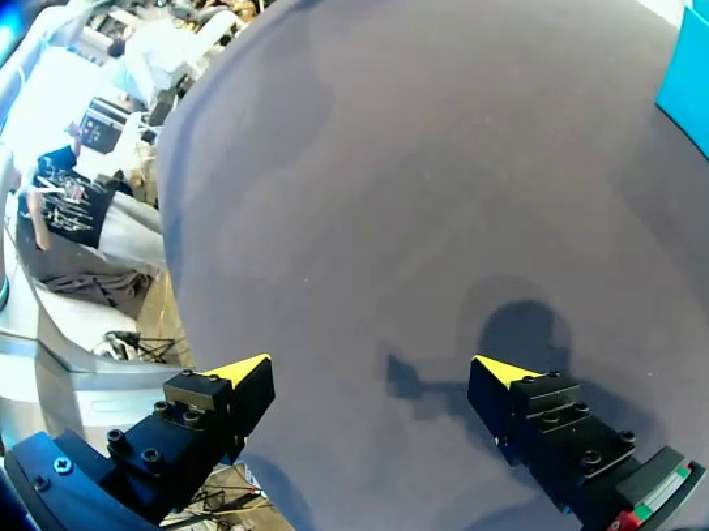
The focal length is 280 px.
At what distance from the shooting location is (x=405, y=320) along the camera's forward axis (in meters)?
0.21

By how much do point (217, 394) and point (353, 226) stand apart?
0.657 feet

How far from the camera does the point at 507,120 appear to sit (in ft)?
0.63

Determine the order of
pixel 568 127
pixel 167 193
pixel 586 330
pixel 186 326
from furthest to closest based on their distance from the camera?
pixel 167 193, pixel 186 326, pixel 568 127, pixel 586 330

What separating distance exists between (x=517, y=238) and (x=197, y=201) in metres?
0.46

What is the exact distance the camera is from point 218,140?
0.42m

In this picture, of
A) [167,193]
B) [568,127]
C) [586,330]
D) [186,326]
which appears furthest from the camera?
[167,193]

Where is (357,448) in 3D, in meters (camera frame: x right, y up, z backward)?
(0.000, -0.167, -0.211)

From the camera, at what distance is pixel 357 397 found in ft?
0.72

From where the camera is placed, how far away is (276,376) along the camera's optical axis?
264 mm

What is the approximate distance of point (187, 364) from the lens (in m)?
1.68

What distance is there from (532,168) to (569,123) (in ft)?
0.22

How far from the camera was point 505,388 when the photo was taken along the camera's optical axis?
0.07 meters

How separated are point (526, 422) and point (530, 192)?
0.18 m

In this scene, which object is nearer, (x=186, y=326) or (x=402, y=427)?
(x=402, y=427)

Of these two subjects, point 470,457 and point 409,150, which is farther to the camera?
point 409,150

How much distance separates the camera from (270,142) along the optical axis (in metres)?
0.34

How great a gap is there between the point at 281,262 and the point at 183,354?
2.01m

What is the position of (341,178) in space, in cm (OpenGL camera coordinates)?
(-1.4, 8.7, -26.5)

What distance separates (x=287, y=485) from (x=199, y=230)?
0.38 m

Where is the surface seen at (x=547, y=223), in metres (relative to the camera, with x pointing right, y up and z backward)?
(0.145, 0.031, -0.168)

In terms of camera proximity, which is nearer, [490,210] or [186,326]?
[490,210]

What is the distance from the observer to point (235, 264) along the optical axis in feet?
1.06
